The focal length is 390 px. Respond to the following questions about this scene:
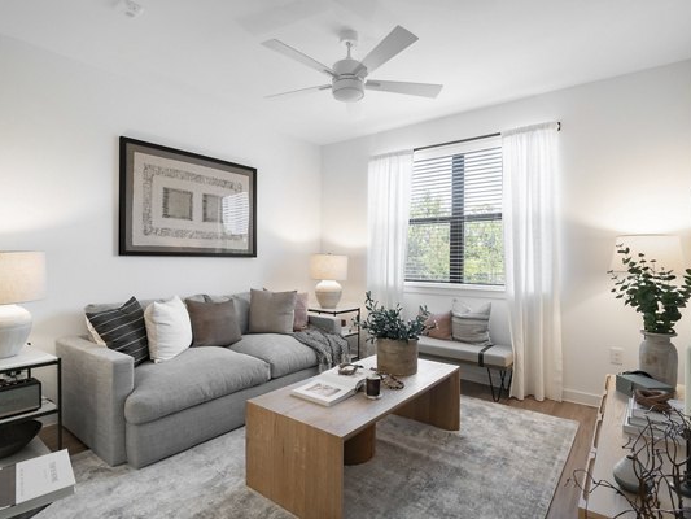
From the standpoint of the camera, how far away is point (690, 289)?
2.28 metres

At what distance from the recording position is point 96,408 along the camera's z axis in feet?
7.42

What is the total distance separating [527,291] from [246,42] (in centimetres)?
296

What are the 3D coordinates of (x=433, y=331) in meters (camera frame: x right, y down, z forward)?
(0.84, 0.69, 3.77)

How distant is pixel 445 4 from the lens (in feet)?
7.32

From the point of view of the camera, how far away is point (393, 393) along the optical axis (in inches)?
85.0

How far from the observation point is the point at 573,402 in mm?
3284

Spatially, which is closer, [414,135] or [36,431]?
[36,431]

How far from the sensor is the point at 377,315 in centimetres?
245

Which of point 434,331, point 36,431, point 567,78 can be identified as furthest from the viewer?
point 434,331

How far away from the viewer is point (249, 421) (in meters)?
1.97

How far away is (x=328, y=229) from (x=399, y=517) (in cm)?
355

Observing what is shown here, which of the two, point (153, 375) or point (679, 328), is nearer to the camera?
point (153, 375)

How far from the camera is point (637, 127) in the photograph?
9.98 feet

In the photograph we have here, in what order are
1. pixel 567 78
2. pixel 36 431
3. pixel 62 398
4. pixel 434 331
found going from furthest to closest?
1. pixel 434 331
2. pixel 567 78
3. pixel 62 398
4. pixel 36 431

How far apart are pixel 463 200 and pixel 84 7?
3326 millimetres

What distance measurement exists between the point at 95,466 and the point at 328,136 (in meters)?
3.83

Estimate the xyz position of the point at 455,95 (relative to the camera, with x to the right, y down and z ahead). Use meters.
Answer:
(0.97, -1.45, 3.48)

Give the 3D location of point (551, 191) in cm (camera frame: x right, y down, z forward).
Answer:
(175, -58, 335)

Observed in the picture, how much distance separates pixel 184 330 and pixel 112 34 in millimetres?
2045

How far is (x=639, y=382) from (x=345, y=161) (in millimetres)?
3635

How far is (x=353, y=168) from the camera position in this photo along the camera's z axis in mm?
4736

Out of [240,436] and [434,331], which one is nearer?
[240,436]
